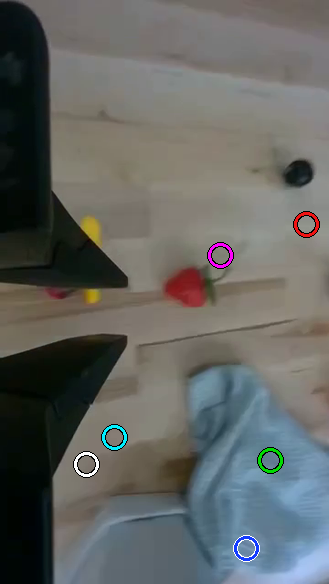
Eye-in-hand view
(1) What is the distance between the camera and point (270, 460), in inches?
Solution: 10.4 inches.
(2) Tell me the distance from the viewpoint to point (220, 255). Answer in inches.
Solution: 10.4 inches.
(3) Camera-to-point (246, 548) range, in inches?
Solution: 10.3 inches.
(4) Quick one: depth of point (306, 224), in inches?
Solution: 11.5 inches.
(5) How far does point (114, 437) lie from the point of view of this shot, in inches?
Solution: 9.8 inches.
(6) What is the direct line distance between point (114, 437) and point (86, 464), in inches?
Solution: 1.2 inches.
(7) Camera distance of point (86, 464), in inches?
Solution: 9.6 inches.
